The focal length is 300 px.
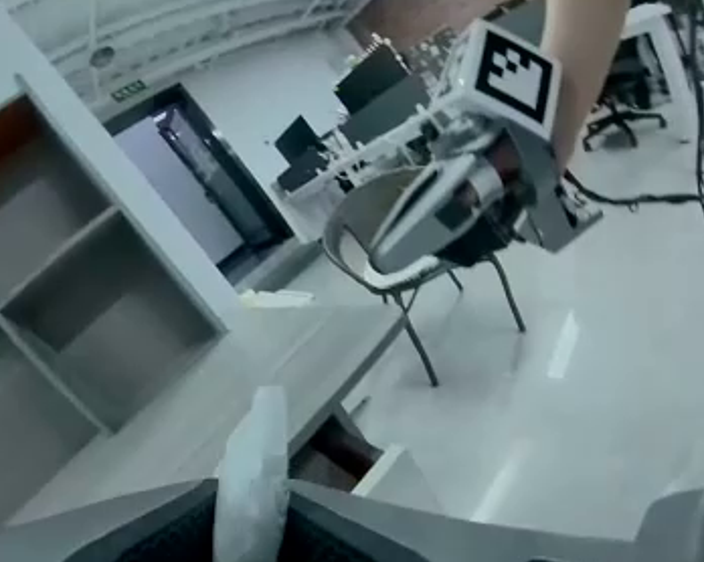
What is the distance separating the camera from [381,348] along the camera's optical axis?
24.1 centimetres

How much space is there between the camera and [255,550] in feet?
0.237

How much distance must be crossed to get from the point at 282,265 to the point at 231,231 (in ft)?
3.971

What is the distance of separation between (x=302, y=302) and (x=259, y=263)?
9.780ft

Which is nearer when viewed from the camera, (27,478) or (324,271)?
(27,478)

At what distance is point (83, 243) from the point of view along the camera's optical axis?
1.184 feet

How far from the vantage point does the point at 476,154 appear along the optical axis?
21.9 centimetres

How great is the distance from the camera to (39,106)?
0.300 metres

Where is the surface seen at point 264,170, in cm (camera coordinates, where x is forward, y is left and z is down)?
(365.5, 102.2, -140.1)

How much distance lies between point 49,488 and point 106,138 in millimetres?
701

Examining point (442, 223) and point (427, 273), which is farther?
point (427, 273)

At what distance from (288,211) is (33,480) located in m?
3.684

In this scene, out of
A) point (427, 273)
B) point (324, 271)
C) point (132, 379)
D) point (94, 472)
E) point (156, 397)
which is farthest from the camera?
point (324, 271)

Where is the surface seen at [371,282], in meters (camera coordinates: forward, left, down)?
(1.132, -0.069, 0.003)

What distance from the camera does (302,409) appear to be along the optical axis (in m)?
0.209

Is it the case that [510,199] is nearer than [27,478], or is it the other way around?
[510,199]

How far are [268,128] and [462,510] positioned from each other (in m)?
4.222

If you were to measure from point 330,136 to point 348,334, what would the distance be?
2914mm

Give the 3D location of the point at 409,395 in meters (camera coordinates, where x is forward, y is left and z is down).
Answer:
(1.123, -0.229, 0.415)

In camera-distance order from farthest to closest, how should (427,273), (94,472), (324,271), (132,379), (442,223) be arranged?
(324,271), (427,273), (132,379), (94,472), (442,223)

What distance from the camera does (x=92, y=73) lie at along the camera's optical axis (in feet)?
6.165

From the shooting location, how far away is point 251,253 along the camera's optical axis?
4.199 m

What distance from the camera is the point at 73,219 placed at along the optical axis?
1.354ft
